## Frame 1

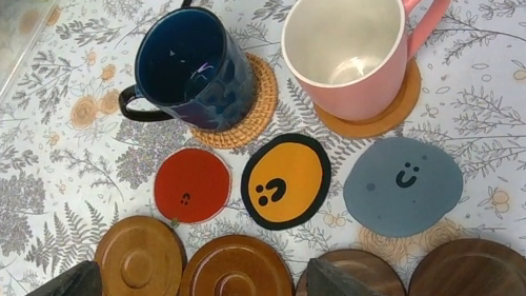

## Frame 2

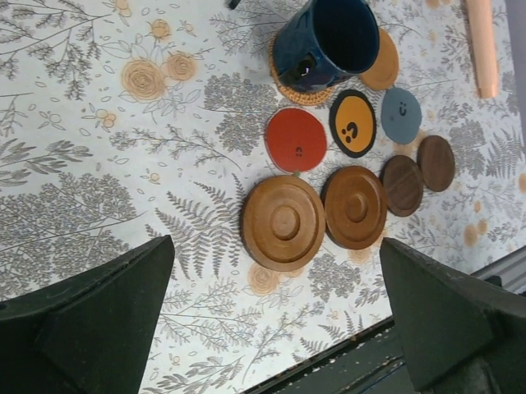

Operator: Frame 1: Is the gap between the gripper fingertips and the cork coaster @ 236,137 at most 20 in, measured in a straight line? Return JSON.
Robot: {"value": true}
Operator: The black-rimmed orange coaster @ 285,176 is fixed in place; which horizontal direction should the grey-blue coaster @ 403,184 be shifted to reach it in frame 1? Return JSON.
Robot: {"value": "left"}
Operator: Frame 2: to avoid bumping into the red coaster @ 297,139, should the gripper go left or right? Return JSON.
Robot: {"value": "left"}
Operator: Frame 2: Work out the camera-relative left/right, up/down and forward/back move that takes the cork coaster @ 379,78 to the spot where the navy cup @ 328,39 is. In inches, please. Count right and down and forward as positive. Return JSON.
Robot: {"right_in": -3.2, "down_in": -0.8, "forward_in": -3.1}
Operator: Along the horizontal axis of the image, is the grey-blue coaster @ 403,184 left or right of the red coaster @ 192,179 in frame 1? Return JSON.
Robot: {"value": "right"}
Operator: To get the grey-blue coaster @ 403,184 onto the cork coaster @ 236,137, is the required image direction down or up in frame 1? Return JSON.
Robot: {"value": "up"}
